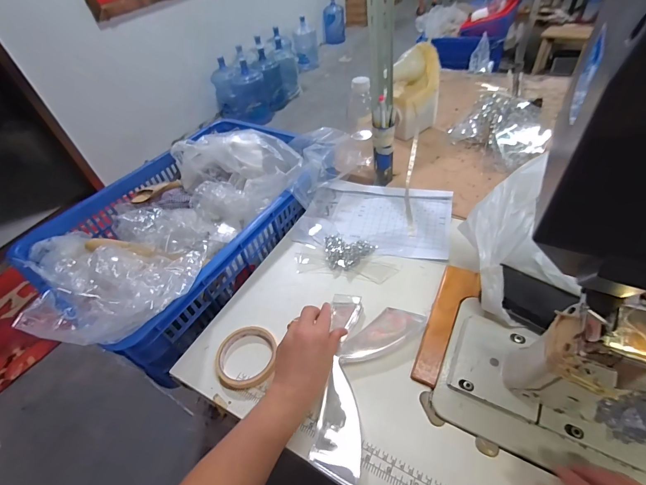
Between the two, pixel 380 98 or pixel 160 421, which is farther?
pixel 160 421

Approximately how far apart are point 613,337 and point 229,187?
0.671m

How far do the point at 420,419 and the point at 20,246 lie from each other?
778 millimetres

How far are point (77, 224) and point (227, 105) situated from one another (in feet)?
7.229

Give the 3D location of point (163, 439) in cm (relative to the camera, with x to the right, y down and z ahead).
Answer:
(-60.3, 74.2, 123.5)

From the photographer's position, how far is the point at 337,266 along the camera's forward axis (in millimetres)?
588

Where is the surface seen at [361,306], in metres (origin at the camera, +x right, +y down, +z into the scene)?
(0.062, 0.102, 0.525)

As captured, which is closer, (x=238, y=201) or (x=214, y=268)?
(x=214, y=268)

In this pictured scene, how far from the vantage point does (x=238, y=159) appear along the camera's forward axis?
0.792 m

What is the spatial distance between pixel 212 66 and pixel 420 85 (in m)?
2.170

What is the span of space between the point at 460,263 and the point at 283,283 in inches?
12.08

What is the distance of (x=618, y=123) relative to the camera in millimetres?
129

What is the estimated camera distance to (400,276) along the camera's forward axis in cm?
55.7

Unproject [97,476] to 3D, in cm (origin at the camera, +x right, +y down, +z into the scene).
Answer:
(-77.0, 79.8, 111.7)

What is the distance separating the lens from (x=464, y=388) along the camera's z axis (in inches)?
16.12

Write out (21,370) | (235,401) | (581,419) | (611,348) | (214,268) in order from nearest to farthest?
(611,348) < (581,419) < (235,401) < (214,268) < (21,370)

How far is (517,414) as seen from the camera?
0.384 m

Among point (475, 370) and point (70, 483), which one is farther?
point (70, 483)

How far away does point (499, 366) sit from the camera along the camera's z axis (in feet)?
1.359

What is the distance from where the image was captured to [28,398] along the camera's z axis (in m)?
1.256

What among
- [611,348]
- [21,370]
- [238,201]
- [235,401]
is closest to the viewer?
[611,348]

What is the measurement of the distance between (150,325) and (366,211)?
443mm

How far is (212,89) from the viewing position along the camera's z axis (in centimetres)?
251.6
